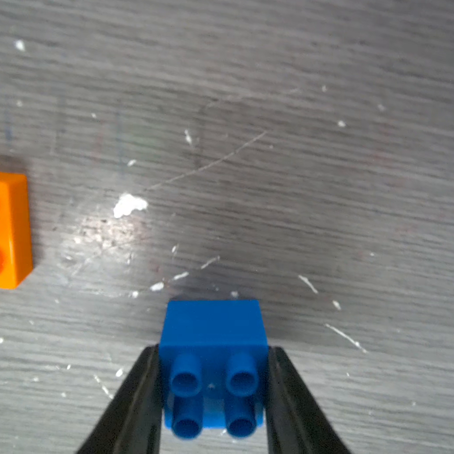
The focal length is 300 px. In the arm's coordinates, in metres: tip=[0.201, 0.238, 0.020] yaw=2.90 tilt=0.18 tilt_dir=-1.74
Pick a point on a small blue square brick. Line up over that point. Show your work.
Small blue square brick: pixel (212, 348)
Spot straight below the gripper: (225, 360)
Error right in the image: about -0.003 m
Error up in the image: about 0.012 m
Image right, in the arm's axes = (cos(yaw), sin(yaw)) = (cos(2.90), sin(2.90)) = (-0.971, 0.239)
Image up, in the arm's axes = (-sin(yaw), cos(yaw)) = (-0.239, -0.971)
Move = error right * image right + error up * image up = -0.003 * (-0.971, 0.239) + 0.012 * (-0.239, -0.971) = (0.000, -0.012) m
Goal = tip + move = (0.201, 0.238) + (0.000, -0.012) = (0.201, 0.226) m
Length of the move = sqrt(0.000^2 + (-0.012)^2) = 0.012 m
Lined up to begin with (within 0.02 m)? 0.012 < 0.02, so yes
